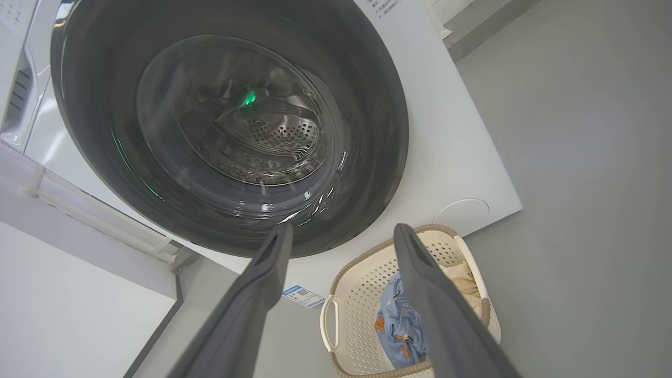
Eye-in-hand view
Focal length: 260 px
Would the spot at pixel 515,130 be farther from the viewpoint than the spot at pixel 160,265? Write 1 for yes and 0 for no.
0
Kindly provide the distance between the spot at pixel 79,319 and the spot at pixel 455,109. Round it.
1.97 m
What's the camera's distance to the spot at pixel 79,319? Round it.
1.33 m
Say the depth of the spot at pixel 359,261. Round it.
0.57 m
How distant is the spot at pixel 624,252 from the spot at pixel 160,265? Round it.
2.12 m
